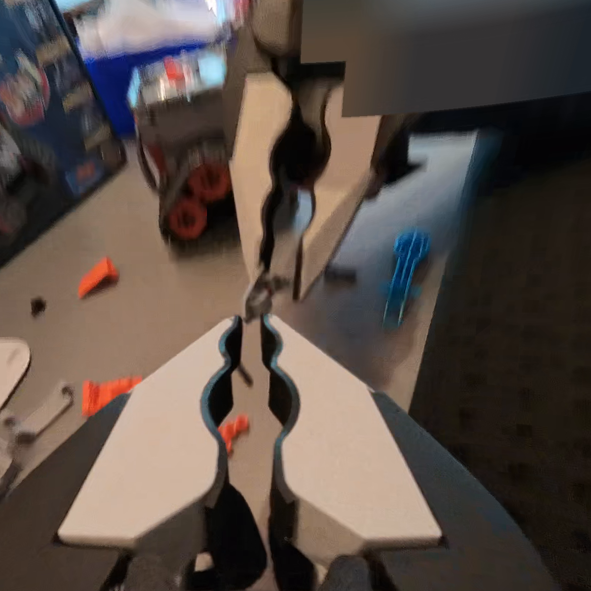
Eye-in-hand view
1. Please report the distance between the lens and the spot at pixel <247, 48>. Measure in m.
Roughly 0.207 m from the viewpoint.
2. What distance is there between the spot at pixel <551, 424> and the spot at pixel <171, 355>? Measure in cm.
That's roughly 23.1 cm.
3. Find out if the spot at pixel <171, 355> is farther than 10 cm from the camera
Yep
